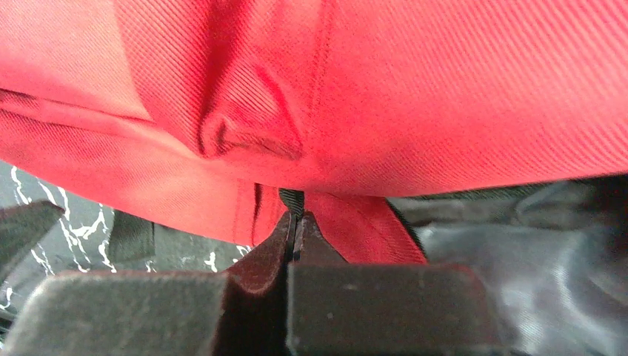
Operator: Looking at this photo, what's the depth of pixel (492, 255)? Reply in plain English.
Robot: Looks like 14 centimeters.
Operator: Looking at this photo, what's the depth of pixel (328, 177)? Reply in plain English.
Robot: Looks like 12 centimeters.
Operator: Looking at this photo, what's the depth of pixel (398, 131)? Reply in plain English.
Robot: Looks like 10 centimeters.
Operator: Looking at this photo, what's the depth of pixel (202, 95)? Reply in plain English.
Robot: Looks like 10 centimeters.
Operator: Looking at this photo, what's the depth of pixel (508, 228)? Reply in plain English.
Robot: Looks like 14 centimeters.
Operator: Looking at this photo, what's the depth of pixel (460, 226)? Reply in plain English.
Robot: Looks like 15 centimeters.
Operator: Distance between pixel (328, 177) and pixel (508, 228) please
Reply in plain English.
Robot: It's about 8 centimeters.
